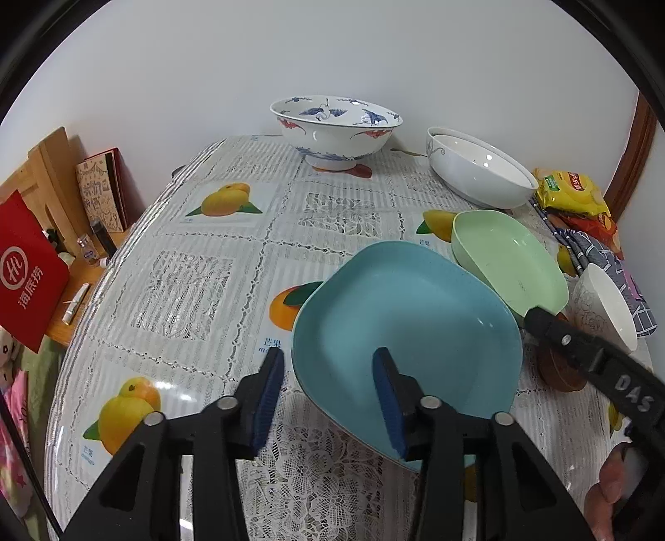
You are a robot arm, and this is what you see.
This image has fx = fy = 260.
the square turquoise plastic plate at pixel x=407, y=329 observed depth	16.8cm.
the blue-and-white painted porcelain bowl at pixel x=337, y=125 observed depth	23.2cm.
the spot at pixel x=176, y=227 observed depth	23.0cm.
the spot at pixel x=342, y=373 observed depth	14.5cm.
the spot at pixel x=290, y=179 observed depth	29.6cm.
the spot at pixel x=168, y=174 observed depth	45.0cm.
